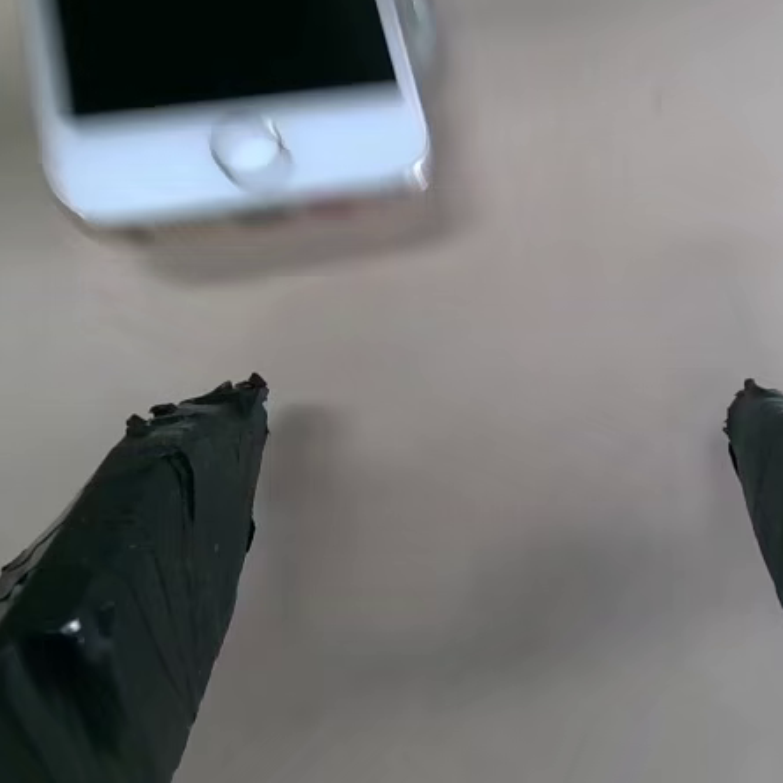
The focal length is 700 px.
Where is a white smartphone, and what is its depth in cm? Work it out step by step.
Position in the image: (314, 115)
Endpoints: (33, 88), (409, 42)
Apparent size = √((409 − 33)² + (88 − 42)²) = 379 px
True size ≈ 6.0 cm
Distance from the camera = focal length × true size / apparent size = 700 × 6.0 / 379 = 11.1 cm
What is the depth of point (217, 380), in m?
0.108
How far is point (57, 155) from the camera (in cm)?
10.2
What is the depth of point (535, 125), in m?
0.129
